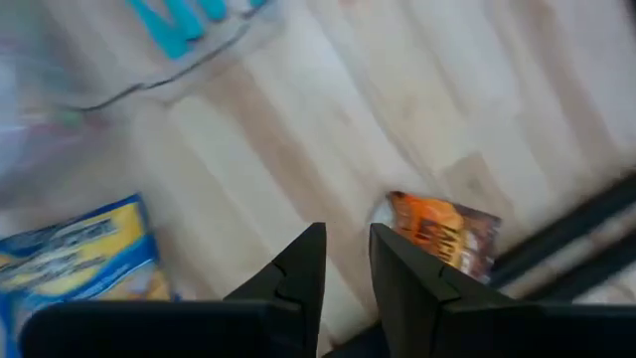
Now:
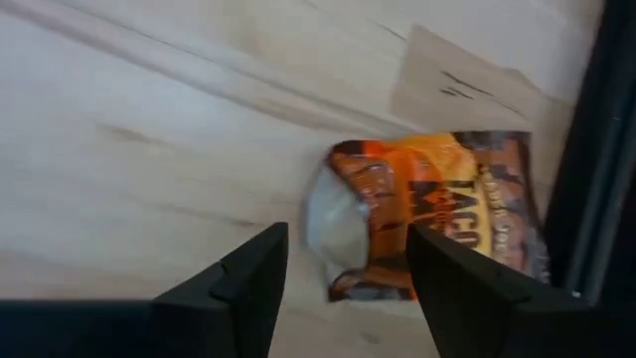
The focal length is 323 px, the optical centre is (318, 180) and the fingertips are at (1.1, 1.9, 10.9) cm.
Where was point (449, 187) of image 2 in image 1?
[443, 228]
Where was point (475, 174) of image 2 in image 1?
[460, 228]
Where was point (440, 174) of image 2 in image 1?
[439, 220]
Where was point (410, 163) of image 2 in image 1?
[424, 209]
